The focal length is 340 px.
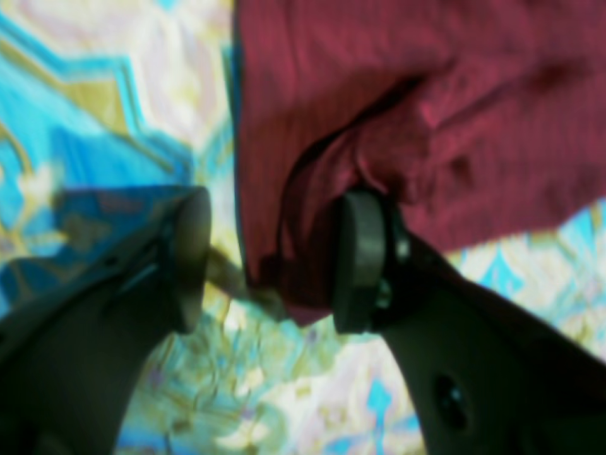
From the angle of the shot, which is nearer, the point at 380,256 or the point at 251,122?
the point at 380,256

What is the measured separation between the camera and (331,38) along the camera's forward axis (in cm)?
10.4

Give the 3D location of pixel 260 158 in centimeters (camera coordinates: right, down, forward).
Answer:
(-1.4, -2.2, 10.8)

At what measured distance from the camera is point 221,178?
0.112 metres

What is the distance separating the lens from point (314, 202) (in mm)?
107

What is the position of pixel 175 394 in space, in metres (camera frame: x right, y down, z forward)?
(-0.051, 0.067, 0.132)

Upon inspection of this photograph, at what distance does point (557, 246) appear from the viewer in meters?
0.168

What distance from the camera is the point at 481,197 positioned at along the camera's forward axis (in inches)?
5.30

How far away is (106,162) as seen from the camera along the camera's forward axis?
0.103 meters

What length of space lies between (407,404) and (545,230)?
10.3cm

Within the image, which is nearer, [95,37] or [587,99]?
[95,37]

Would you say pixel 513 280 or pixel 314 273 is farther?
pixel 513 280

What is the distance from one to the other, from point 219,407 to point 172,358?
0.032 m

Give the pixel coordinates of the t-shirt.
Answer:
(438,114)

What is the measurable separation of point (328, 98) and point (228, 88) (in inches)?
1.23

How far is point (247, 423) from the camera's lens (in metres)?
0.146

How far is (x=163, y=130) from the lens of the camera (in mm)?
104

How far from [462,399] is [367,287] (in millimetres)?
30
